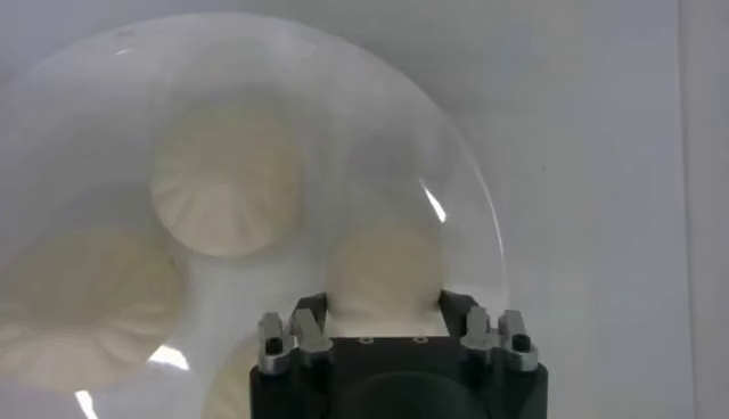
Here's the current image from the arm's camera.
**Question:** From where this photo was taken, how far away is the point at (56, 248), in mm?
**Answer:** 192

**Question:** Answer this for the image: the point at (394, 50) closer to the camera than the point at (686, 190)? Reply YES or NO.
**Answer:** YES

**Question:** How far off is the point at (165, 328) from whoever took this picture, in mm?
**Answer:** 200

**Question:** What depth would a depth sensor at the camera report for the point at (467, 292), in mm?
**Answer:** 246

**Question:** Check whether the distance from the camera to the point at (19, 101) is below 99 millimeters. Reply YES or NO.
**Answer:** NO

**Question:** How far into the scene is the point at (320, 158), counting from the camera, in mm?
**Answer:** 227

